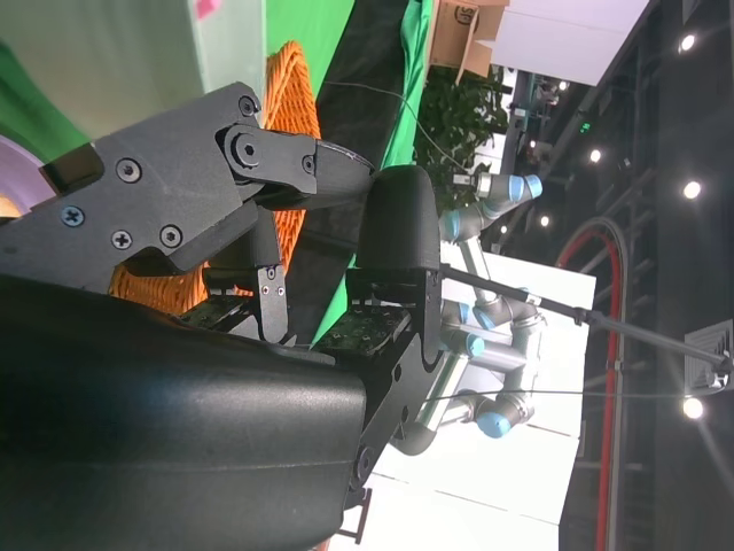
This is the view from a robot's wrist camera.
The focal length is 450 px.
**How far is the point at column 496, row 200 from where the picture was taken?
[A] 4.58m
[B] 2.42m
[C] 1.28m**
C

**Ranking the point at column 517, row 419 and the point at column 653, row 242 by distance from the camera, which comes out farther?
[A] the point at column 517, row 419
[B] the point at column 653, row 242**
B

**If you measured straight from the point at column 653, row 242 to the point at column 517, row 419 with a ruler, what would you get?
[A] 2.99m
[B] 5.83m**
A

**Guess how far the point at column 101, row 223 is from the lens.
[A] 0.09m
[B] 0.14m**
A

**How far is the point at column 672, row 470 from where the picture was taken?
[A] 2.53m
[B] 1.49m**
A

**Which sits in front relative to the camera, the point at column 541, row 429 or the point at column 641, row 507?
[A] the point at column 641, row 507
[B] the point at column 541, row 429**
B

